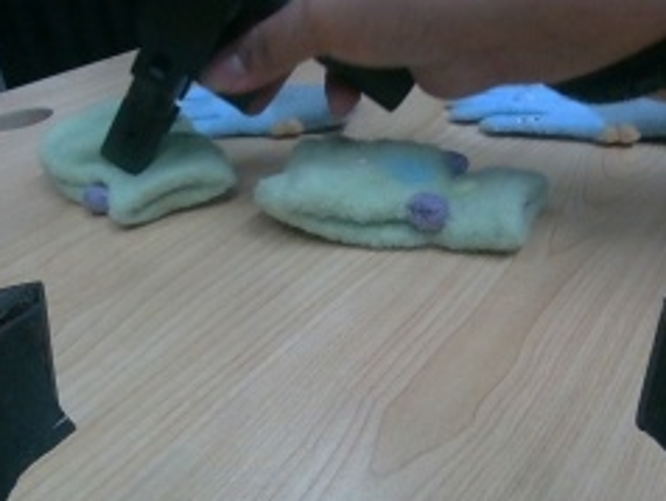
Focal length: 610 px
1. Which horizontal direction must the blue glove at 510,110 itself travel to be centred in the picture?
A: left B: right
A: left
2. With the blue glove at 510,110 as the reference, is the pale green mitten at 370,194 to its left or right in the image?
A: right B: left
B: left
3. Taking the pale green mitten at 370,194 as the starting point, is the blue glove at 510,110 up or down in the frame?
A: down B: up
B: up
